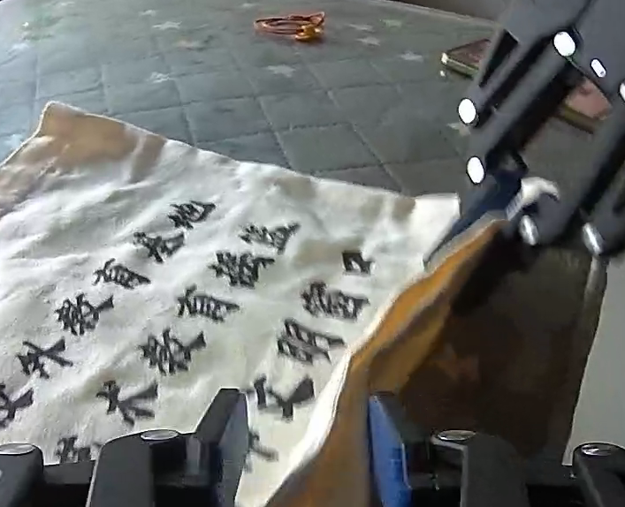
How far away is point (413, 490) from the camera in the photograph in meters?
0.096

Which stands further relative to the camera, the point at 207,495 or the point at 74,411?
the point at 74,411

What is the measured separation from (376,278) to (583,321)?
9.7 cm

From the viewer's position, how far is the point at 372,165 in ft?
1.245

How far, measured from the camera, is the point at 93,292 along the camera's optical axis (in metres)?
0.293

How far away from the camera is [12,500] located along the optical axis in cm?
7.4

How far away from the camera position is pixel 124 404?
24.4 cm

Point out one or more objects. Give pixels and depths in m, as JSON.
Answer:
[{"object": "cream shopping bag", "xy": [152, 305], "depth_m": 0.288}, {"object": "quilted mattress", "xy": [240, 65], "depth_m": 0.494}]

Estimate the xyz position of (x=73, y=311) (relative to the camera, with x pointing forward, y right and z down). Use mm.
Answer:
(283, -107, 26)

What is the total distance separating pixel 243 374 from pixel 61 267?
11.6cm

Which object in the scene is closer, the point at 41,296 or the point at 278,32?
the point at 41,296

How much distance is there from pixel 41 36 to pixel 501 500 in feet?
2.029

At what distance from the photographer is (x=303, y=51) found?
0.522m

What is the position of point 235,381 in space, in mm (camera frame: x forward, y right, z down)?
(254, -30, 50)

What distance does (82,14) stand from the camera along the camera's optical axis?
2.023ft

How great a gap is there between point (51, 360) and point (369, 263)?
14.9cm

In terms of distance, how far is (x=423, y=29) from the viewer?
570 millimetres

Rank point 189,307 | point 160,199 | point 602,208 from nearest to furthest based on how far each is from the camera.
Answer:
point 602,208, point 189,307, point 160,199
